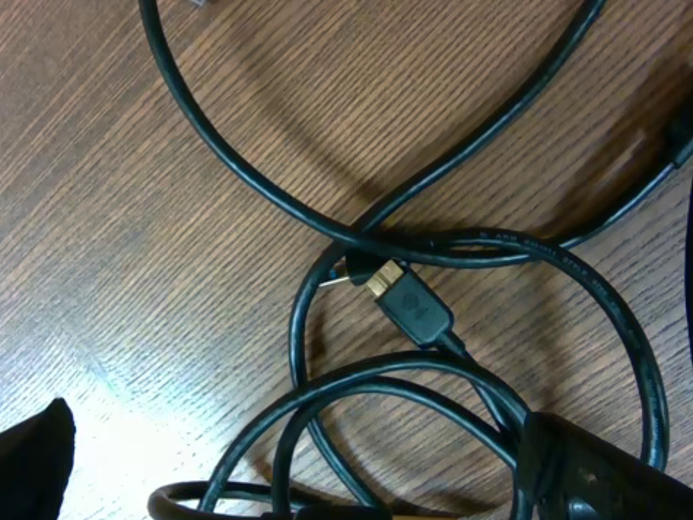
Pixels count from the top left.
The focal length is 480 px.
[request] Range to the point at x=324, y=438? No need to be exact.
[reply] 163 millimetres
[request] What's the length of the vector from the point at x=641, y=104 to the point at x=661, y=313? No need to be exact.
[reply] 64 millimetres
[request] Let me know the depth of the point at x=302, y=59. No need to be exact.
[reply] 166 millimetres
